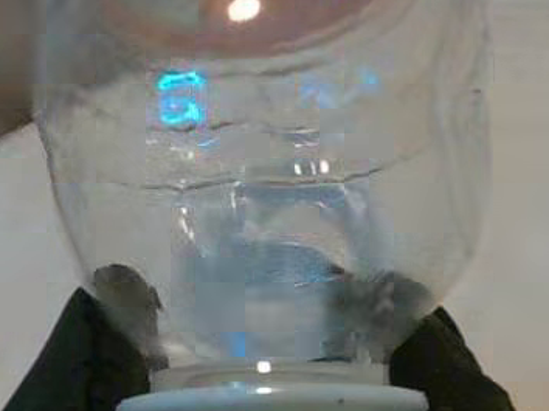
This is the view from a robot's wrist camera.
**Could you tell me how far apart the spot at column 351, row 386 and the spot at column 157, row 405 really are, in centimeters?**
approx. 2.0 cm

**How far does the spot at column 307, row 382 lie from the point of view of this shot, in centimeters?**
approx. 6.4 cm

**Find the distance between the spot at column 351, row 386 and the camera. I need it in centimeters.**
approx. 6.5 cm

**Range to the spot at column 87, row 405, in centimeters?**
approx. 6.3 cm

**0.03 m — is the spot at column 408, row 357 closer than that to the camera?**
no

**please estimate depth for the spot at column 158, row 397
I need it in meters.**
approx. 0.064 m

